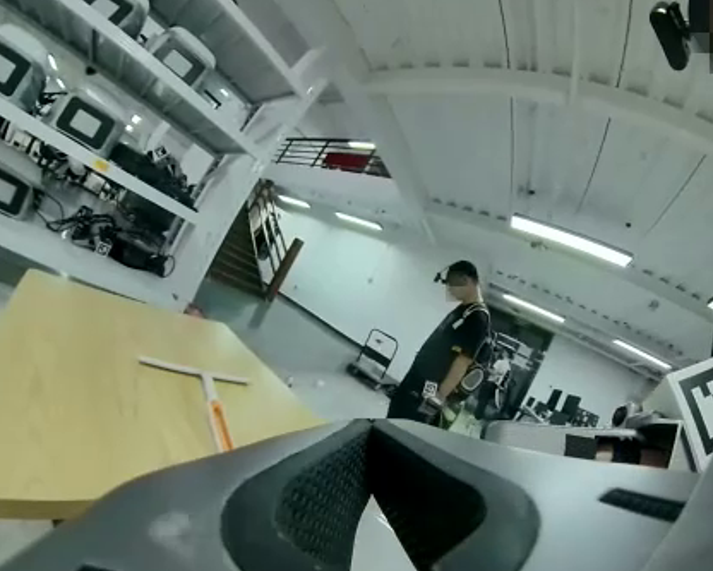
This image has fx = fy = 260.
Question: Is the distance from the camera to the spot at [367, 230] greater than the distance to the spot at [209, 390]? Answer in JSON.
Answer: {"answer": true}

Question: I need the depth offset of the spot at [533, 345] relative to the spot at [249, 434], please. Report lengths in cm. Answer in JSON.
Answer: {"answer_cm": 402}

Question: Estimate how far from the lens the spot at [509, 136] is. Report lengths in cm. Answer in JSON.
Answer: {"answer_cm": 188}

